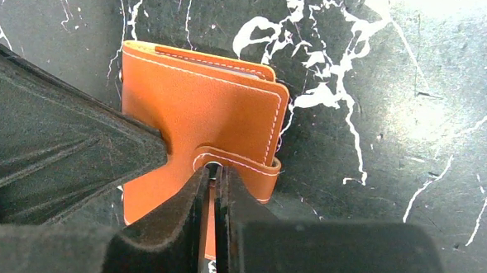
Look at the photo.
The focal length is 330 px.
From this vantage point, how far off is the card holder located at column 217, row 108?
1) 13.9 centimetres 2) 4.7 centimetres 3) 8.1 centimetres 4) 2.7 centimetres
1)
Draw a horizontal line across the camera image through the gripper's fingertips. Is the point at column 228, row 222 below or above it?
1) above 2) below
2)
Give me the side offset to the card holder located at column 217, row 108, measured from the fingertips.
0.2 centimetres right
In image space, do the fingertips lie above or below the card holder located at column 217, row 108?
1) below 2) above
1)
